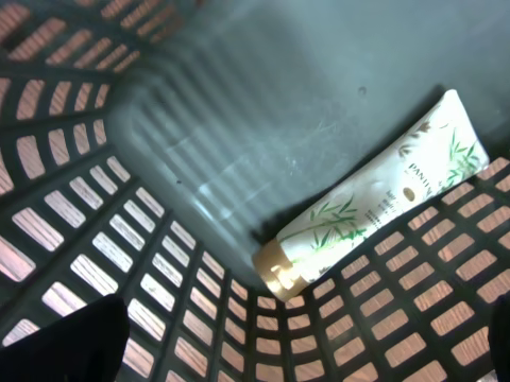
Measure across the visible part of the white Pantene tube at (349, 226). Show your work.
Actual size ~ 21.0 cm
Edges: (272, 291), (471, 125)
Size in pixels = sqrt((471 - 272)**2 + (291 - 125)**2) = 259 px
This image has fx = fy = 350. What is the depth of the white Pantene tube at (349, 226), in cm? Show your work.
Depth = focal length * actual size / size in pixels = 350 * 21.0 / 259 = 28.4 cm
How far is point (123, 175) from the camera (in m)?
0.247
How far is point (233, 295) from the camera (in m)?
0.282
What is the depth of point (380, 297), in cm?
26.4
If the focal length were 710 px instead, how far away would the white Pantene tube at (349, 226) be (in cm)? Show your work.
Depth = focal length * actual size / size in pixels = 710 * 21.0 / 259 = 57.6 cm
